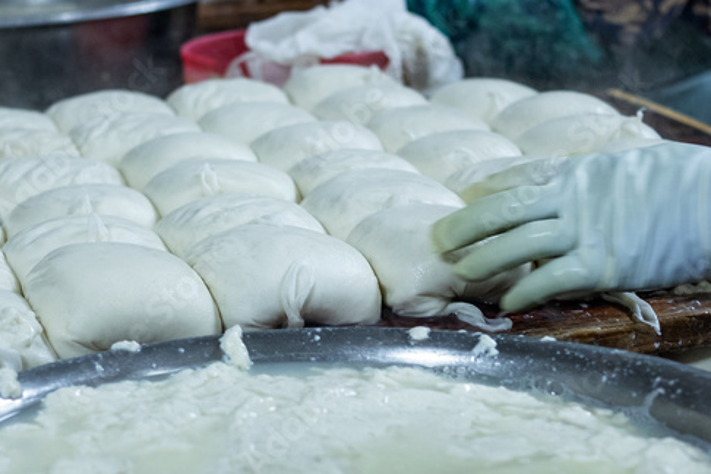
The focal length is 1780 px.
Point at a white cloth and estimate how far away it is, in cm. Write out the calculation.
Pixel: (362, 34)
Edge pixels: (247, 28), (452, 49)
Size in pixels = √((452 - 247)² + (49 - 28)²) = 206 px
Real size ≈ 20.9 cm
Depth = focal length × real size / size in pixels = 1780 × 20.9 / 206 = 180.6 cm
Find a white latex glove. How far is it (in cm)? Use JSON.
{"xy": [669, 221], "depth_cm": 122.4}
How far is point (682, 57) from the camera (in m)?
1.938
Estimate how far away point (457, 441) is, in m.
1.054
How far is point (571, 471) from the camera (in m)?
1.031
